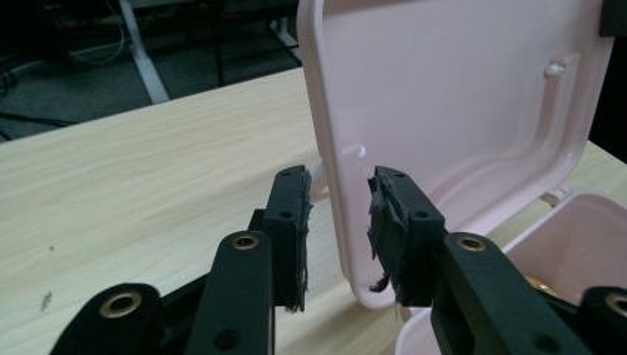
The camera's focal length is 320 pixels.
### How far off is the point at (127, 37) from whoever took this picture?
64.5 inches

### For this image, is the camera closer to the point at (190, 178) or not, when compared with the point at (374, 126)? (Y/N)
N

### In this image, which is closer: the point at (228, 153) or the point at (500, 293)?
the point at (500, 293)

